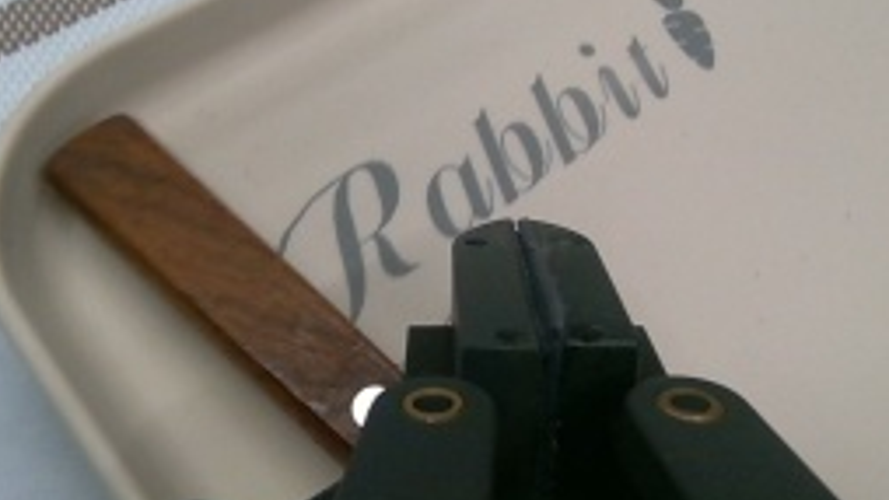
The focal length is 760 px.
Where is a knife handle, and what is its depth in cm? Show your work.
Location: (201, 260)
Endpoints: (75, 137), (348, 393)
Size in the image = sqrt((348 - 75)^2 + (393 - 137)^2) = 374 px
Actual size ≈ 5.8 cm
Distance = focal length * actual size / size in the image = 760 * 5.8 / 374 = 11.8 cm
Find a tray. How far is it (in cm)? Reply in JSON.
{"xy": [834, 208], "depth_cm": 13.2}
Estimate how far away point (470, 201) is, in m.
0.13
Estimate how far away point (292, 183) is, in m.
0.12
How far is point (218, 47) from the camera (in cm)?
12.9
